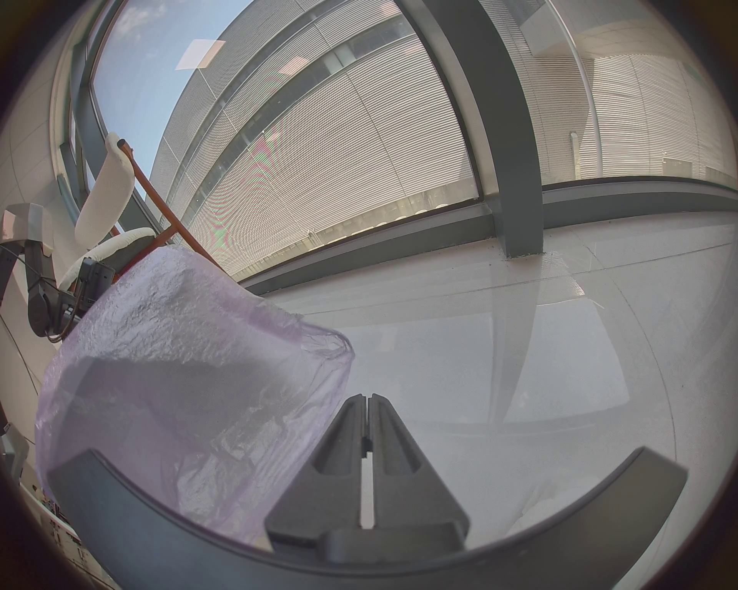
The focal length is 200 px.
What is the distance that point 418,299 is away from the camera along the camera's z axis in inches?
12.59

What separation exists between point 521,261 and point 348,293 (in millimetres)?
334

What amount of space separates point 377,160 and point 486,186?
0.750 ft

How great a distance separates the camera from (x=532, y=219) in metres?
0.221

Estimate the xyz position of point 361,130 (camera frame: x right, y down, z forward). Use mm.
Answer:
(-9, -343, 340)

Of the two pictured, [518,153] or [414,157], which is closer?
[518,153]

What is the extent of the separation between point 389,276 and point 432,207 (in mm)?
191

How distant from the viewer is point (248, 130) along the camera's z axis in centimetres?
37.7

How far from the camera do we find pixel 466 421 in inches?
6.44

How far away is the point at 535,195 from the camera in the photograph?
194 mm

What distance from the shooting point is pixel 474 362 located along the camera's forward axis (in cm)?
20.5

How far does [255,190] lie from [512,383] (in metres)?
0.718

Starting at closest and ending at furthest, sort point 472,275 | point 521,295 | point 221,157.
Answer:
point 521,295
point 472,275
point 221,157

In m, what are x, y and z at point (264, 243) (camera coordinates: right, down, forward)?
(-0.363, -0.186, 0.652)

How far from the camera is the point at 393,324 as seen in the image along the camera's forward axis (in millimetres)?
305

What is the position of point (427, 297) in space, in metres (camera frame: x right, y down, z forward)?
(0.099, 0.002, 0.314)

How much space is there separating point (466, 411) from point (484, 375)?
45 mm

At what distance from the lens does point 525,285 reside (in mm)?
237

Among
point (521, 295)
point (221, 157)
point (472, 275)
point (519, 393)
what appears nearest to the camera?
point (519, 393)

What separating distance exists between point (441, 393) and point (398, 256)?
1.001ft

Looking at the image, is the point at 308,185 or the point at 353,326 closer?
the point at 353,326

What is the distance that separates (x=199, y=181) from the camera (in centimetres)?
52.4
